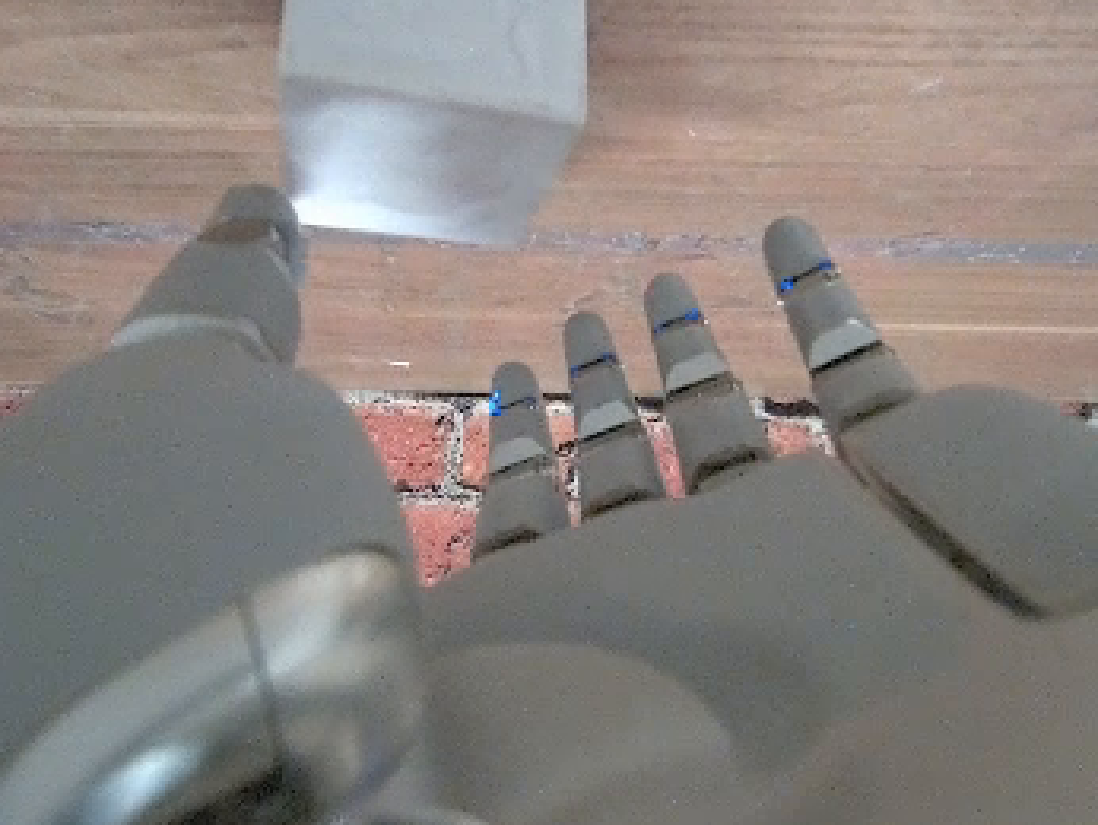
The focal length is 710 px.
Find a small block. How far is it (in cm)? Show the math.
Pixel: (439, 33)
Edges: (285, 16), (585, 46)
Size in pixels = √((585 − 285)² + (46 − 16)²) = 301 px
Actual size ≈ 5.2 cm
Distance from the camera = focal length × actual size ÷ size in pixels = 710 × 5.2 ÷ 301 = 12.3 cm
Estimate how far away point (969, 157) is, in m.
0.235
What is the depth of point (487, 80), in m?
0.123
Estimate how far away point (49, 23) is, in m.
0.179
